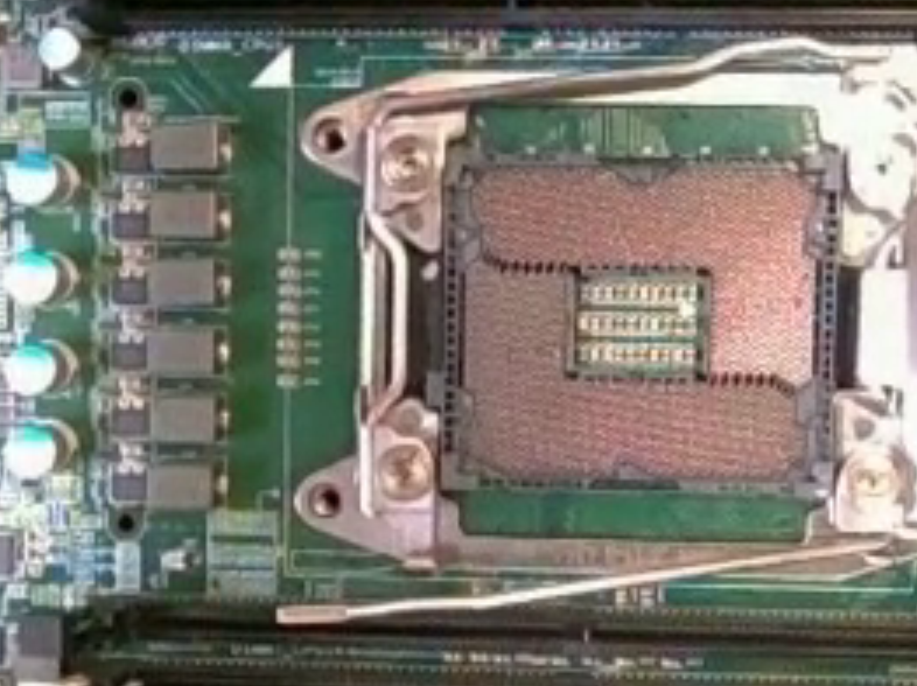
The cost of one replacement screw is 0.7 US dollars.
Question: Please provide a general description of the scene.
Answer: The photo shows a close view of a green circuit board with an empty processor socket surrounded by a metal frame and levers. A column of grey rectangular components and several round, silvery cylindrical components stand to the left. Long dark slots run along the top and bottom of the view.

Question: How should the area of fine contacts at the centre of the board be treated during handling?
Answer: Avoid touching the contacts.

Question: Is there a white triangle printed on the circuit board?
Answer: Yes, there is.

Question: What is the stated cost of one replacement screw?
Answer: The stated cost of one replacement screw is 0.7 US dollars.

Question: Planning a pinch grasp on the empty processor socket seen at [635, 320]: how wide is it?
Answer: 0.058 meters

